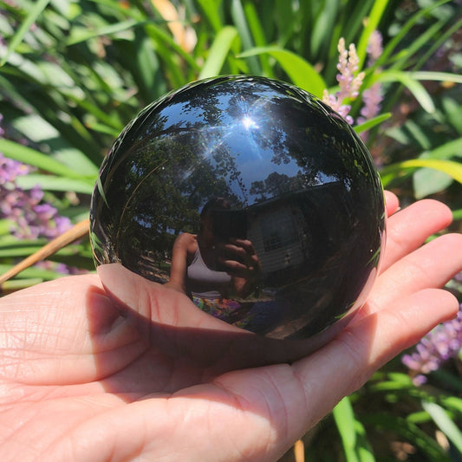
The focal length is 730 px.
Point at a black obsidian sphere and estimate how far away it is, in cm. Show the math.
Location: (244, 206)
Edges: (108, 154), (379, 258)
Size in pixels = √((379 − 108)² + (258 − 154)²) = 290 px
Actual size ≈ 9.3 cm
Distance = focal length × actual size ÷ size in pixels = 730 × 9.3 ÷ 290 = 23.4 cm
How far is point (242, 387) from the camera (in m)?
0.255
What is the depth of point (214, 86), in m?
0.254
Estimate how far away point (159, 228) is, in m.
0.233
